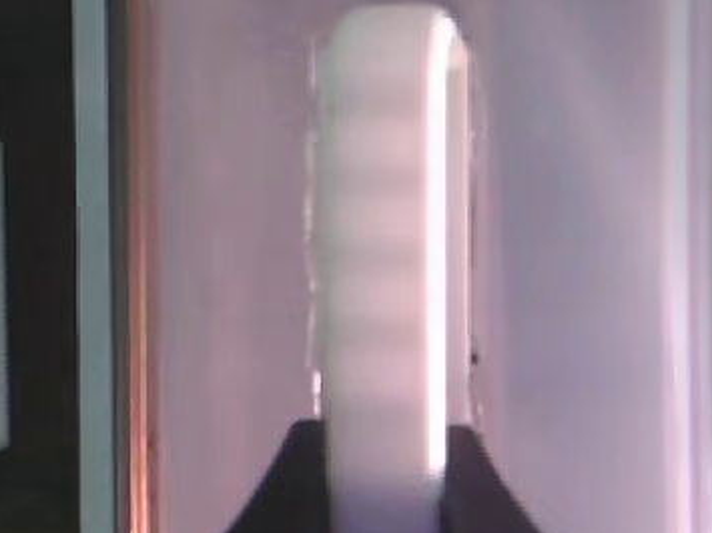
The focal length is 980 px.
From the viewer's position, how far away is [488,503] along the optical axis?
9.6cm

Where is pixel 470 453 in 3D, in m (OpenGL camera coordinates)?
(0.012, -0.020, -0.107)

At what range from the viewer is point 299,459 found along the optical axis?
10.4cm

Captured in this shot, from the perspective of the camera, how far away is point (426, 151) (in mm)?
98

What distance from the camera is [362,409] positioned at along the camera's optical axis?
0.098 metres

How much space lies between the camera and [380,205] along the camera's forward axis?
0.321ft

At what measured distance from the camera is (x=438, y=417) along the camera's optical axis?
0.326 feet

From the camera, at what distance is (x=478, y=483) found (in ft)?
0.328

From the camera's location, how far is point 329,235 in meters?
0.099

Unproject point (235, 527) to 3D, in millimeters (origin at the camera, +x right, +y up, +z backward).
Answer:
(-11, -23, -91)

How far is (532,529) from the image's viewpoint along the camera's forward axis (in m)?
0.092
